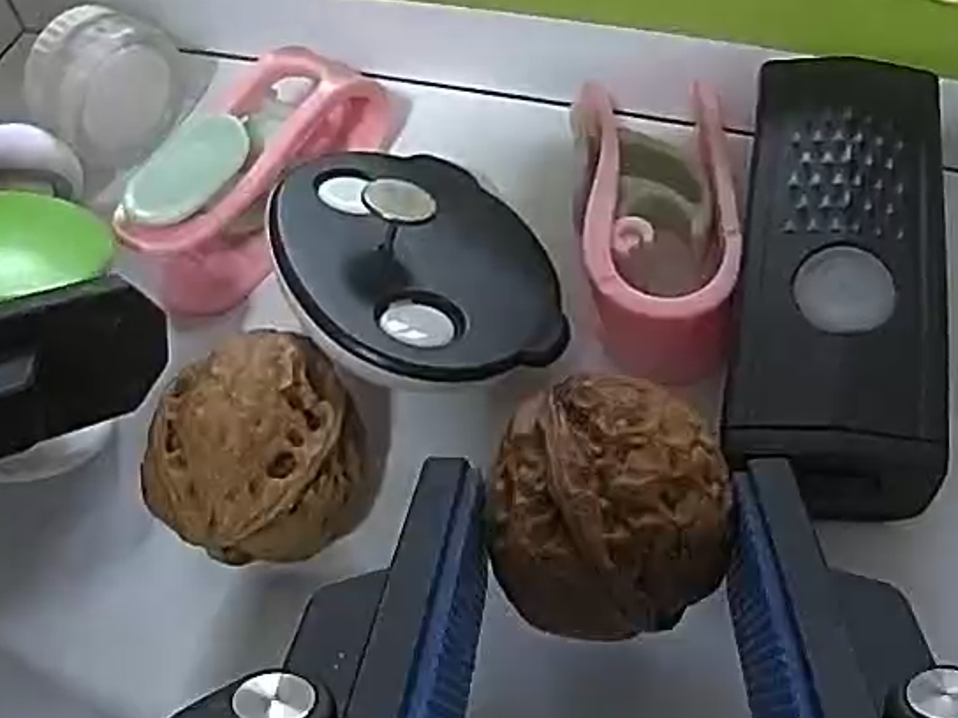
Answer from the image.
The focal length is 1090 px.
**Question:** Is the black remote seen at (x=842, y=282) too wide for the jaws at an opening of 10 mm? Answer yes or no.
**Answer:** Yes

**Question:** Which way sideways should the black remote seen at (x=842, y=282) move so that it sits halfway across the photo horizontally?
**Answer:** left

